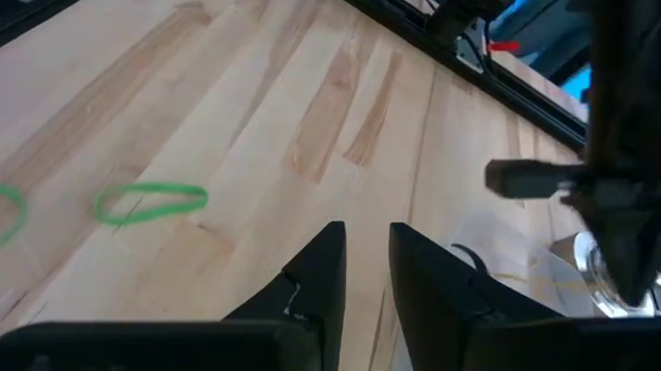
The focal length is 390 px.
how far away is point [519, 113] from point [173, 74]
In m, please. 0.526 metres.
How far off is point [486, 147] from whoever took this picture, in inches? 20.9 inches.
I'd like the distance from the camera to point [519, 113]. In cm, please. 62.3 centimetres.
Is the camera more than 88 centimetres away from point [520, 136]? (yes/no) No.
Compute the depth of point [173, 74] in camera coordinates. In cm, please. 35.9 centimetres.
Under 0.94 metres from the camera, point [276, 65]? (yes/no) Yes.
